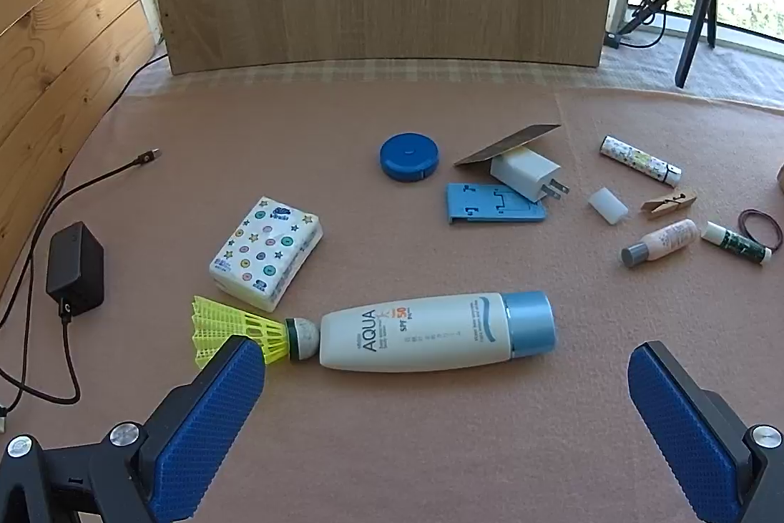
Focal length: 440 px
Suppose two copies of the black adapter slid sideways at the same speed in opposite directions. Which way, right or left, is the one that exits the photo last going? Return JSON.

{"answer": "right"}

Rotate the picture 270 degrees clockwise. Does the yellow shuttlecock end up above or below the white AQUA sunscreen bottle located at (458, 330)? Return JSON.

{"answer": "below"}

In standard image coordinates, is the x value of the yellow shuttlecock greater than half the image width? Return JSON.

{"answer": "no"}

Held up as a printed transparency and seen from its printed side, which side of the white AQUA sunscreen bottle located at (458, 330) would the black adapter be on, left or right? Return JSON.

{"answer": "left"}

